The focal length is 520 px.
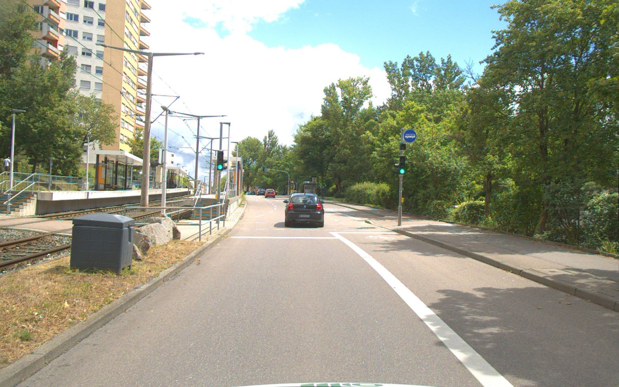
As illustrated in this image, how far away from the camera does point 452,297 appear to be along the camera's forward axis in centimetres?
776

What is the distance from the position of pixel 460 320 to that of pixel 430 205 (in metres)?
24.0

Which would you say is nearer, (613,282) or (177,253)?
(613,282)

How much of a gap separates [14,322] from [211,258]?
21.9 feet

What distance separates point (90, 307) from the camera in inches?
242

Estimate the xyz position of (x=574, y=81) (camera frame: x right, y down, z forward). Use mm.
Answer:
(7384, -2942, 14776)

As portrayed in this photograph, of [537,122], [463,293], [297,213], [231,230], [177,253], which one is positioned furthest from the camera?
[297,213]

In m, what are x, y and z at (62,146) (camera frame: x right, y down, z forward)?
(-25.43, -4.24, 52.39)

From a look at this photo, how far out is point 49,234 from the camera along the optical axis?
15.3m

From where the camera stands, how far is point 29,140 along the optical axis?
173ft

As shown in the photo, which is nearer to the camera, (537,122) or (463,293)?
(463,293)

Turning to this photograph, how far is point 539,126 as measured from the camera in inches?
687

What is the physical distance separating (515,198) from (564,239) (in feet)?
9.80

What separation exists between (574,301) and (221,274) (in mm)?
5791

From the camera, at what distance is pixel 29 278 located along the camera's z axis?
7.44 m

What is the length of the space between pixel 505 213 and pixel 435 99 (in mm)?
52608

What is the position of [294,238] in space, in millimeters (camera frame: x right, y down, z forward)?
(-658, 1496, 16859)

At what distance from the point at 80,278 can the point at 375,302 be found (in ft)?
13.8

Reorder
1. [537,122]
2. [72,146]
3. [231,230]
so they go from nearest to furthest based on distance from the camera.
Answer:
[537,122], [231,230], [72,146]

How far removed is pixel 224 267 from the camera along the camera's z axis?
10.4 meters

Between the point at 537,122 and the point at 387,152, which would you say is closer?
the point at 537,122

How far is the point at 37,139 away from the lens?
168 feet

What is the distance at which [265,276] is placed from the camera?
9.33 metres
